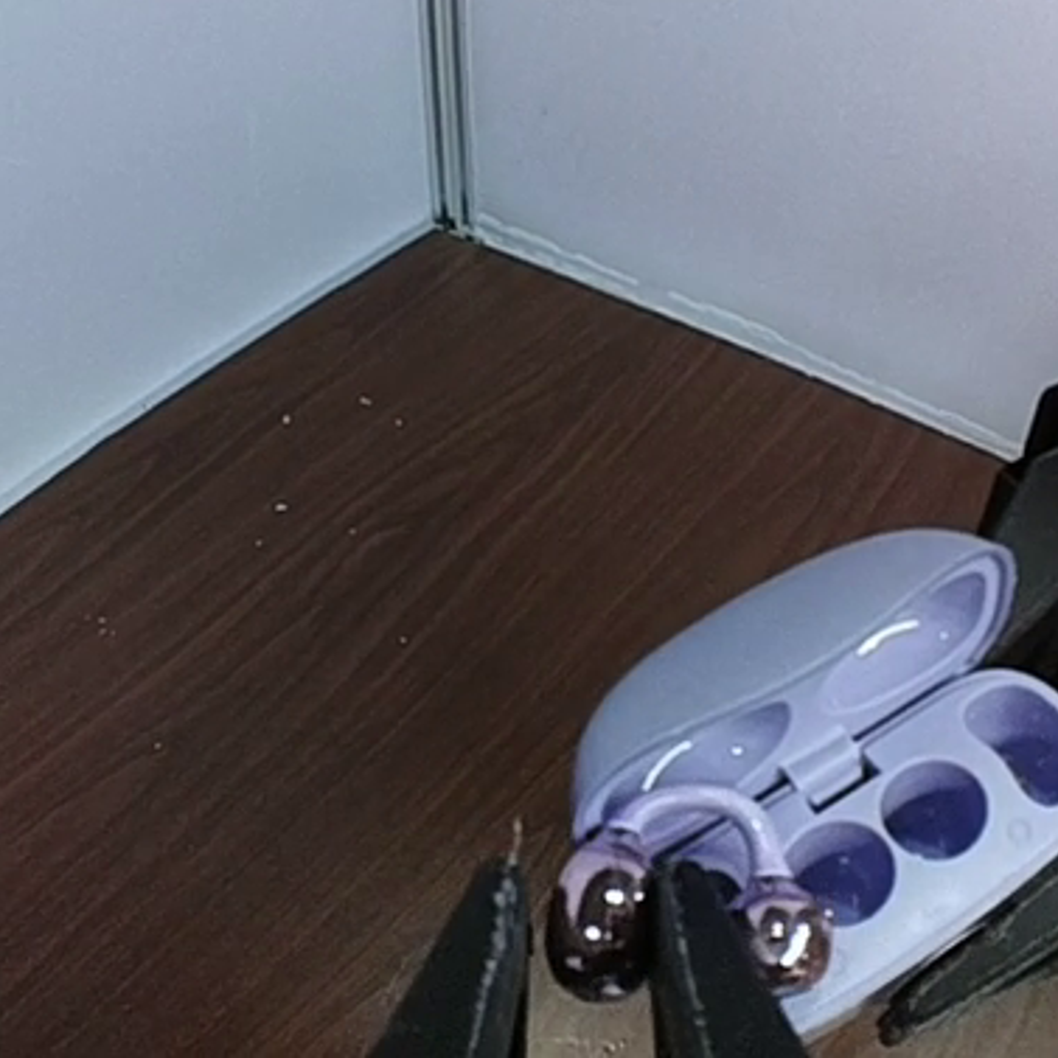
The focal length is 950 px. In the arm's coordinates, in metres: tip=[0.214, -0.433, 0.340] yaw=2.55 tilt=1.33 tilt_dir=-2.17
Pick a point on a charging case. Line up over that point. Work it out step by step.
Charging case: at (916, 778)
Where the gripper would land: (592, 903)
Offset right in the image ≈ 0.040 m
Offset up in the image ≈ 0.015 m
Image right, in the arm's axes = (cos(yaw), sin(yaw)) = (cos(2.55), sin(2.55)) = (-0.830, 0.558)
Image up, in the arm's axes = (-sin(yaw), cos(yaw)) = (-0.558, -0.830)
Move = offset right × image right + offset up × image up = 0.040 × (-0.830, 0.558) + 0.015 × (-0.558, -0.830) = (-0.042, 0.010) m
Target = tip + move = (0.214, -0.433) + (-0.042, 0.010) = (0.172, -0.423) m
Distance to move = √((-0.042)² + 0.010²) = 0.043 m
Already lined up (within 0.02 m)? 0.043 ≥ 0.02, so no
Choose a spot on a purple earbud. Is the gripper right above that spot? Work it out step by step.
Purple earbud: at (599, 924)
Where the gripper would land: (592, 903)
Offset right in the image ≈ 0.001 m
Offset up in the image ≈ -0.005 m
Image right, in the arm's axes = (cos(yaw), sin(yaw)) = (cos(2.55), sin(2.55)) = (-0.830, 0.558)
Image up, in the arm's axes = (-sin(yaw), cos(yaw)) = (-0.558, -0.830)
Move = offset right × image right + offset up × image up = 0.001 × (-0.830, 0.558) + (-0.005) × (-0.558, -0.830) = (0.002, 0.005) m
Target = tip + move = (0.214, -0.433) + (0.002, 0.005) = (0.216, -0.428) m
Distance to move = √(0.002² + 0.005²) = 0.005 m
Lined up (within 0.02 m)? 0.005 < 0.02, so yes
